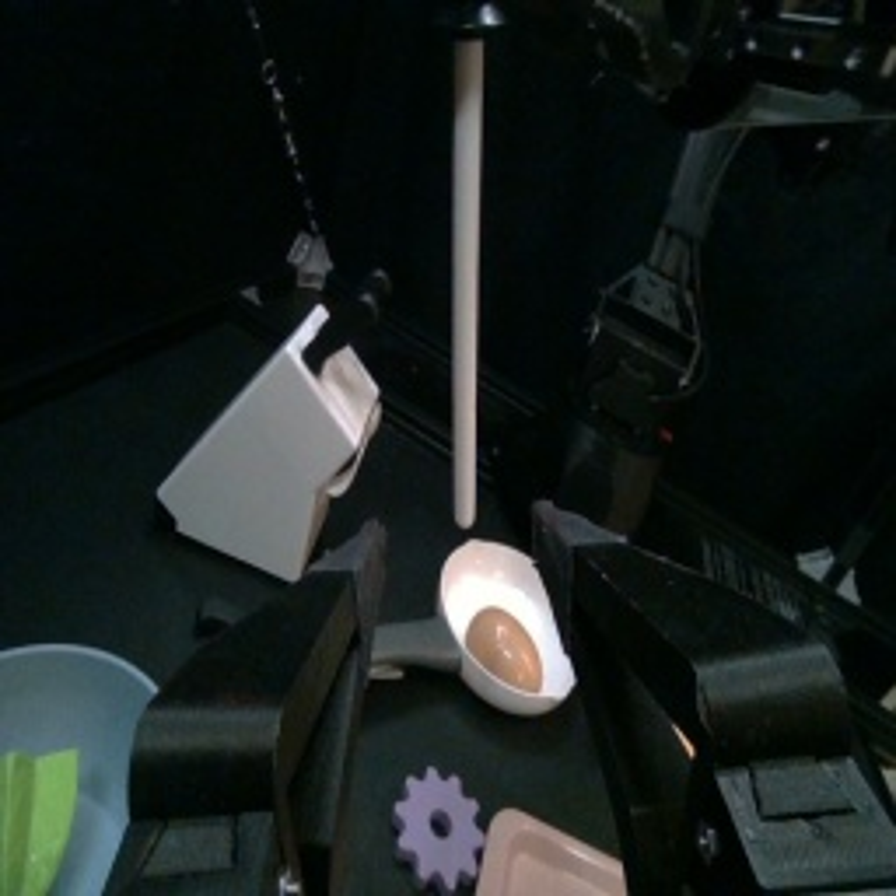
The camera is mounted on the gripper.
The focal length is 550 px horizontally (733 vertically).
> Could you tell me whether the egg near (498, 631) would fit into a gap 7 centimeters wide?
yes
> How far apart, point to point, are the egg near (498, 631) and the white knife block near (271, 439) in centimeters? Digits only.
19.6
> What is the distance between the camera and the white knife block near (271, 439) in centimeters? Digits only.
38.2
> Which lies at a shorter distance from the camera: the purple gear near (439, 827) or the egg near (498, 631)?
purple gear
